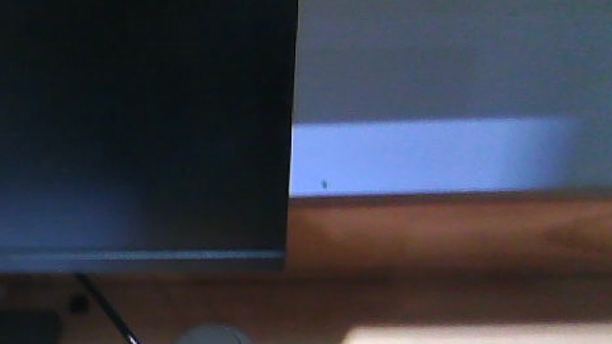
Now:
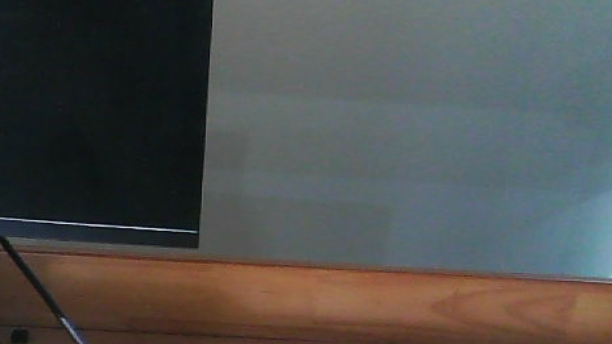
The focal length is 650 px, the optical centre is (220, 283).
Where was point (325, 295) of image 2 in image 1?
[418, 233]
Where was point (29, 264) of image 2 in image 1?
hidden
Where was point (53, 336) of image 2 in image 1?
[114, 300]
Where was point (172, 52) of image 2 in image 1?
[243, 40]
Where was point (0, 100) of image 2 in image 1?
[22, 123]
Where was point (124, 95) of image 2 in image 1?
[182, 103]
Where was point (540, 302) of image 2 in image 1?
out of view
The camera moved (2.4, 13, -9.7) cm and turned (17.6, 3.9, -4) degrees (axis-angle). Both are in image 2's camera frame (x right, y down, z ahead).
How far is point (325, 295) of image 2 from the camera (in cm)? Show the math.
In image 1: (418, 233)
Lens distortion: small
With the camera's turn undone = (418, 233) rotated by (-17.6, -3.9, 4) degrees = (371, 447)
Disparity in y = 447 - 295 = 152 px
Pixels from centre = 447 - 283 = 164 px
Depth = (focal length * move down - pixels from centre * move ahead) / disparity = (650 * 13 - 164 * (-9.7)) / 152 = (8450 - (-1590.8)) / 152 = 10040.8 / 152 = 66.1 cm
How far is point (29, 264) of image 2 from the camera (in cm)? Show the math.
In image 1: hidden, so can't triangulate
Depth: about 63.6 cm
